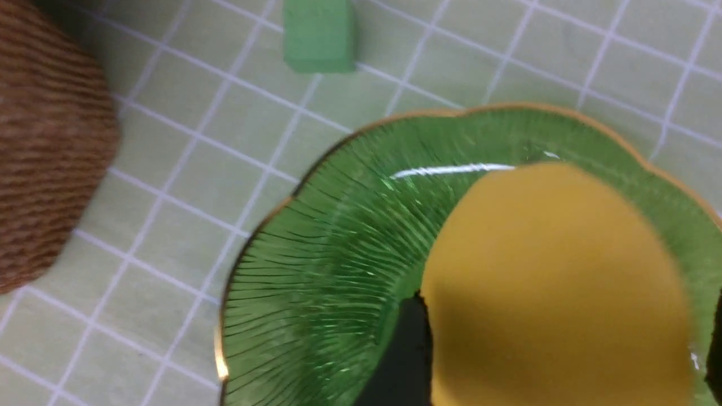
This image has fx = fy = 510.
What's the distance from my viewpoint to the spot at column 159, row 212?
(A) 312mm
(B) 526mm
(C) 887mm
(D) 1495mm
(A)
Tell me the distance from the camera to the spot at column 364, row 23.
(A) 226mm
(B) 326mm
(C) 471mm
(B)
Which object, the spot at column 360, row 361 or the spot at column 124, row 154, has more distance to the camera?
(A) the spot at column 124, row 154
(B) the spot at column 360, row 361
(A)
